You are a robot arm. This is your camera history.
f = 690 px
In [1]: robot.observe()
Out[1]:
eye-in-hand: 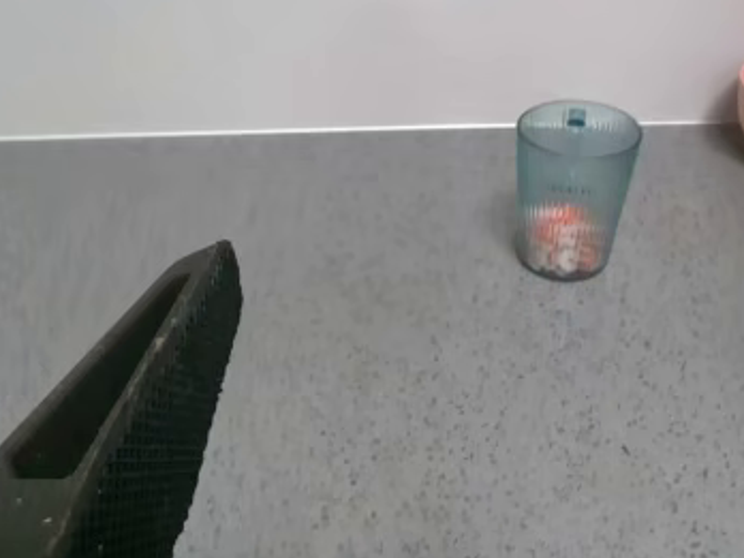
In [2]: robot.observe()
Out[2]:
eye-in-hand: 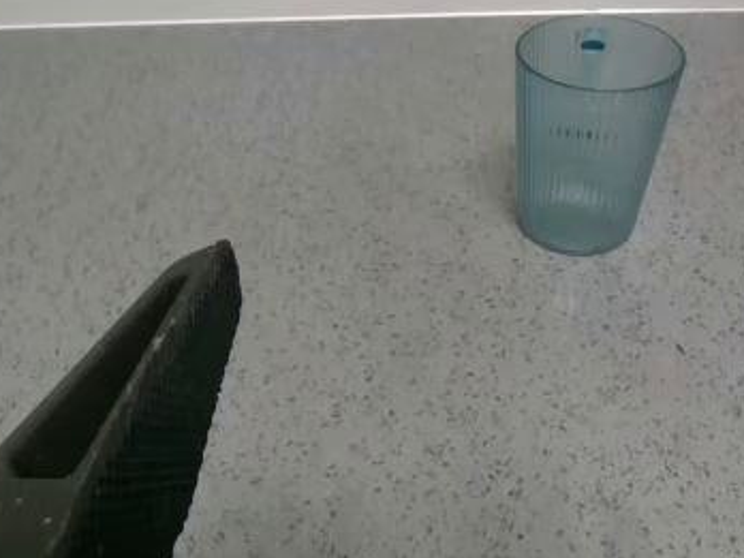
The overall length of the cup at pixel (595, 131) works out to 13 centimeters.
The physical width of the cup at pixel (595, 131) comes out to 7 centimeters.
